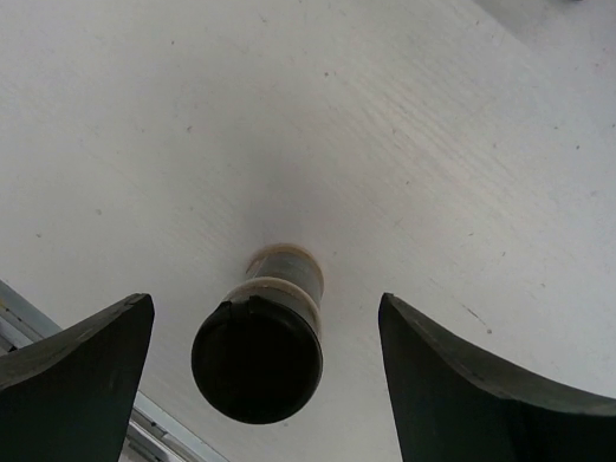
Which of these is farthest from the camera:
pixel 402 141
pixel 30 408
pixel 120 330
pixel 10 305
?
pixel 10 305

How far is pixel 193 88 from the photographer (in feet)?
0.75

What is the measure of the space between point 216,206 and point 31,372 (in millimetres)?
163

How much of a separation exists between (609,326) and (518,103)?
0.12 metres

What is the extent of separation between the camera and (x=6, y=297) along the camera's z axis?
0.25m

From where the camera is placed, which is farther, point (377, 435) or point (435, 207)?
point (377, 435)

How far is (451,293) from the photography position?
239 mm

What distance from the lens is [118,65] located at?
0.23 m

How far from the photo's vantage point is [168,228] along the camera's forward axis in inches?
9.45

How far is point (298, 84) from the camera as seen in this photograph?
226mm

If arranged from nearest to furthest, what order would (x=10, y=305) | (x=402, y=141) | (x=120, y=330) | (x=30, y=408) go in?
1. (x=30, y=408)
2. (x=120, y=330)
3. (x=402, y=141)
4. (x=10, y=305)

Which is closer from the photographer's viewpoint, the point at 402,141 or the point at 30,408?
the point at 30,408

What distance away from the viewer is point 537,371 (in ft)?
0.80

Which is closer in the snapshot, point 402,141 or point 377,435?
point 402,141

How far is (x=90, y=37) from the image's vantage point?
227 mm

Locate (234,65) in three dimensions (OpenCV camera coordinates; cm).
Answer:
(-3.6, -8.0, 22.6)

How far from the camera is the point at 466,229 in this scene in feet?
0.77

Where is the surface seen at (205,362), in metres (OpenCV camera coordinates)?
(-0.032, 0.041, 0.140)

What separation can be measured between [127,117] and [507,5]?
18.8 centimetres

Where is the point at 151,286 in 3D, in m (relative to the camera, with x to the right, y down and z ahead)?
(-0.085, 0.030, 0.246)

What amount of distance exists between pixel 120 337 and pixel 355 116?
0.512ft

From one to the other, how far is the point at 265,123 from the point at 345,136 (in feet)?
0.13

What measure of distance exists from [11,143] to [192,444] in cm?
19.5
